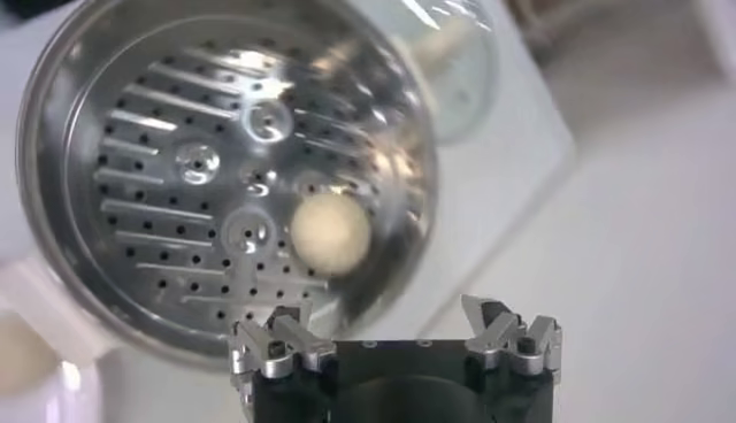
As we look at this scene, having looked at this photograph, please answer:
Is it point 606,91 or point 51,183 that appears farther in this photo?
point 606,91

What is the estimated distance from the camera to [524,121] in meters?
0.69

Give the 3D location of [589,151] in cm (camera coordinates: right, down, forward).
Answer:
(44.2, -13.7, 76.2)

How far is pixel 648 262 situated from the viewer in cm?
47.3

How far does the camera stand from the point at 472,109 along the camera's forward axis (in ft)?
2.07

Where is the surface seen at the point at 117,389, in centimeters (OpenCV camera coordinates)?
(-27.8, 18.7, 41.1)

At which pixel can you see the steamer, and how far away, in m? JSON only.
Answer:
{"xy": [79, 138], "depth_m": 0.281}

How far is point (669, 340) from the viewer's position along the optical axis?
40.1 cm

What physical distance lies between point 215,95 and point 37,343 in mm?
309

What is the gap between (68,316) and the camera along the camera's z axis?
0.24 meters

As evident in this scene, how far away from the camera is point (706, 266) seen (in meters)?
0.43

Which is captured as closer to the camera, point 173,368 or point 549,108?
point 173,368

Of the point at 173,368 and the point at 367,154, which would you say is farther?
the point at 173,368

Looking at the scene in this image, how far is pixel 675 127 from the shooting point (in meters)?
0.66

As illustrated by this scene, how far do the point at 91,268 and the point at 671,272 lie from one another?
587mm

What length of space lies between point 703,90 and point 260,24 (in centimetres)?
80.8

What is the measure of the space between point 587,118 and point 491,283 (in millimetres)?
530

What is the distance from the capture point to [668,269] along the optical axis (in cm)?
45.0
